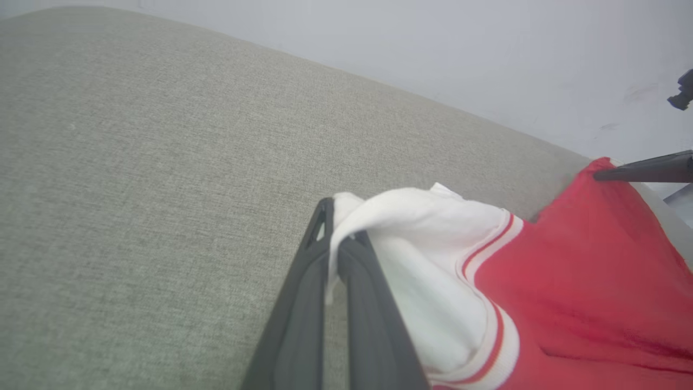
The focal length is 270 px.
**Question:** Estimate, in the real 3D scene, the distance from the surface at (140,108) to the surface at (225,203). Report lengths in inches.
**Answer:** 4.5 inches.

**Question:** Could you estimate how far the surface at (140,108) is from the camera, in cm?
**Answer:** 20.2 centimeters.

